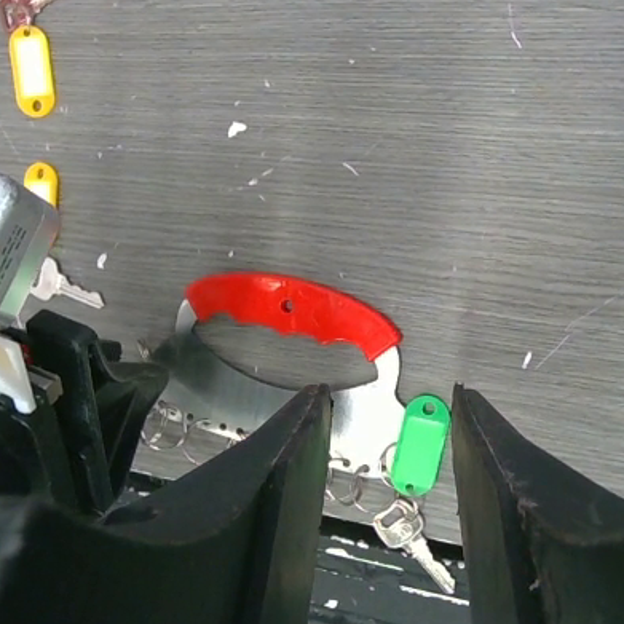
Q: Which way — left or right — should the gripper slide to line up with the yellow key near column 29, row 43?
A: left
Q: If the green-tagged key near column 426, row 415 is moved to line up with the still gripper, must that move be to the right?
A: no
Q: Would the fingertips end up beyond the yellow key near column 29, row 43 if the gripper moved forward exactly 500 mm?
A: yes
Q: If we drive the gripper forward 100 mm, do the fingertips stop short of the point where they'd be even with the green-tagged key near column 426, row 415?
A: no
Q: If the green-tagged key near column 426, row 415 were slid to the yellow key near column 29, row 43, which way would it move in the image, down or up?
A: up
